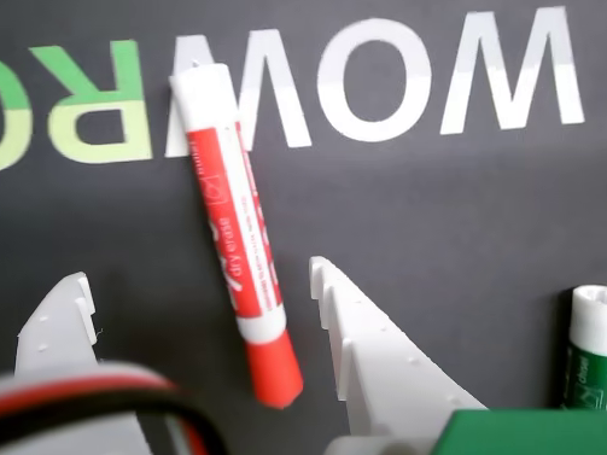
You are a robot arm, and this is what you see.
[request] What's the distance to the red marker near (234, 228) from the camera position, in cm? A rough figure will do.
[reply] Around 10 centimetres.
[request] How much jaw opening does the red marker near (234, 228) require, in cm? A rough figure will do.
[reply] 2 centimetres or so.
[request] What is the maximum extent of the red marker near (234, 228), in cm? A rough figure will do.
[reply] Approximately 13 centimetres.
